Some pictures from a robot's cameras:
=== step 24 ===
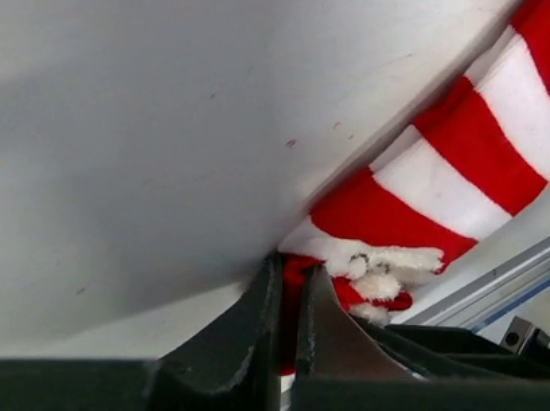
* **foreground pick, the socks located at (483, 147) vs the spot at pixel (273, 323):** the spot at pixel (273, 323)
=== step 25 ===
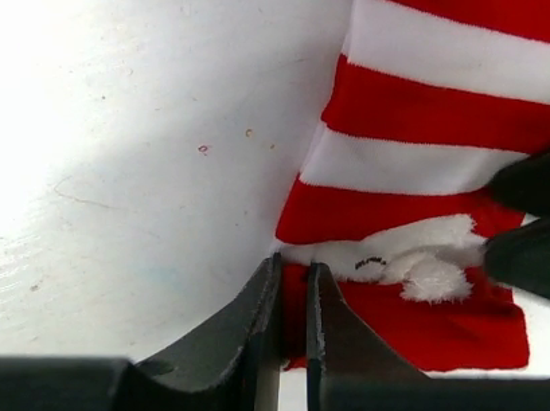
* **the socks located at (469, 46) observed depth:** 0.13 meters
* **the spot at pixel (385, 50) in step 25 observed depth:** 0.13 meters
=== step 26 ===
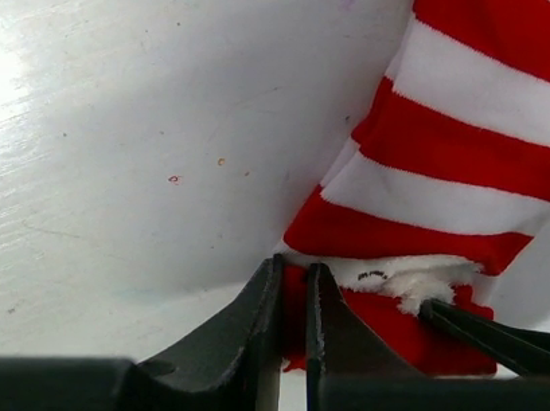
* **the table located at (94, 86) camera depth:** 0.11 meters
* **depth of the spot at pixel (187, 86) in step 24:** 0.09 meters
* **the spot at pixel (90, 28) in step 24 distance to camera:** 0.08 meters
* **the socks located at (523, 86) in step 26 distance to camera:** 0.13 meters
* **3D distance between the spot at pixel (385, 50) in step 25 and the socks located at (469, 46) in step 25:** 0.02 meters
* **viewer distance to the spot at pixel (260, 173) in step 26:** 0.13 meters
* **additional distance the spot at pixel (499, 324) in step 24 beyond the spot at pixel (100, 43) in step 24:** 0.28 meters
